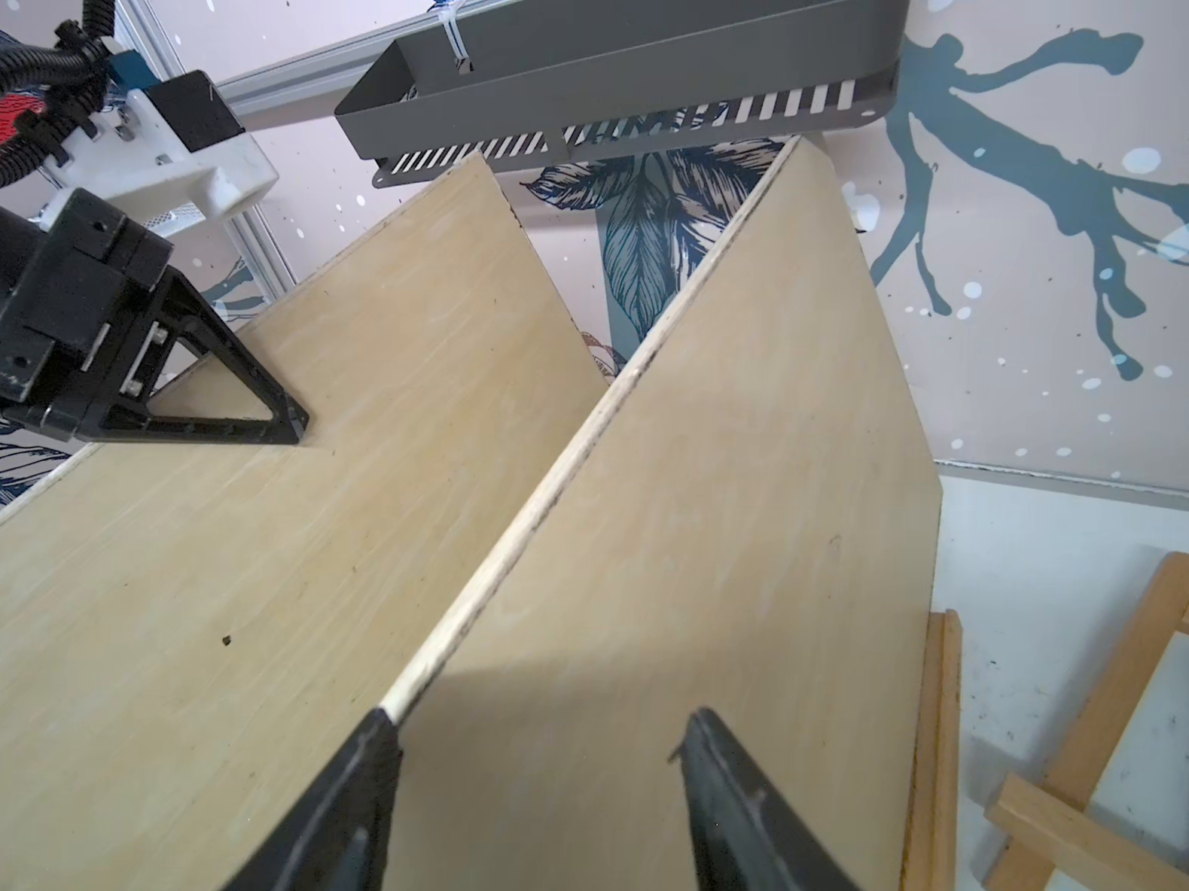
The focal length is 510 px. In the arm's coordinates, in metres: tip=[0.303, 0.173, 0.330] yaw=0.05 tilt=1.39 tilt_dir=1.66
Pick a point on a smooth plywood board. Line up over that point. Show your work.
Smooth plywood board: at (58, 750)
Spot straight below the gripper: (584, 833)
Error right in the image ~ -0.201 m
Error up in the image ~ 0.041 m
Image right, in the arm's axes = (cos(yaw), sin(yaw)) = (cos(0.05), sin(0.05)) = (0.999, 0.050)
Image up, in the arm's axes = (-sin(yaw), cos(yaw)) = (-0.050, 0.999)
Move = error right * image right + error up * image up = -0.201 * (0.999, 0.050) + 0.041 * (-0.050, 0.999) = (-0.203, 0.031) m
Target = tip + move = (0.303, 0.173) + (-0.203, 0.031) = (0.100, 0.204) m
Distance to move = sqrt((-0.203)**2 + 0.031**2) = 0.205 m
Lined up to begin with (within 0.02 m)? 0.205 >= 0.02, so no
